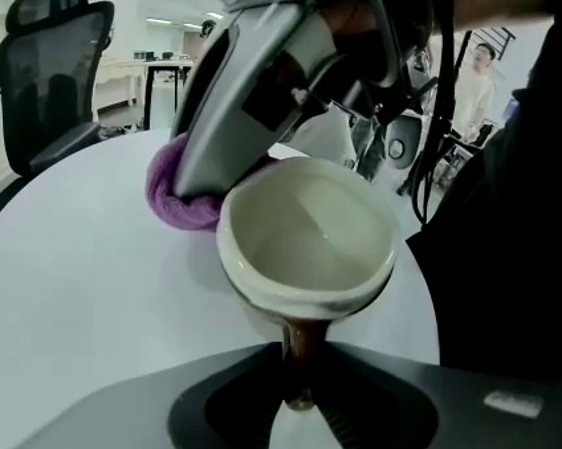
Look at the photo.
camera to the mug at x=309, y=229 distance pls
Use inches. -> 4.7 in
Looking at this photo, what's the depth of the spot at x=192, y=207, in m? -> 0.108 m
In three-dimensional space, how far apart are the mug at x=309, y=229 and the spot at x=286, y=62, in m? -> 0.087 m
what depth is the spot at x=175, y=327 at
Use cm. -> 11.9 cm
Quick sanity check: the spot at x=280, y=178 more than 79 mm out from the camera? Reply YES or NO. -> YES
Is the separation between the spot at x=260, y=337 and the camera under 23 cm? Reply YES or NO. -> YES
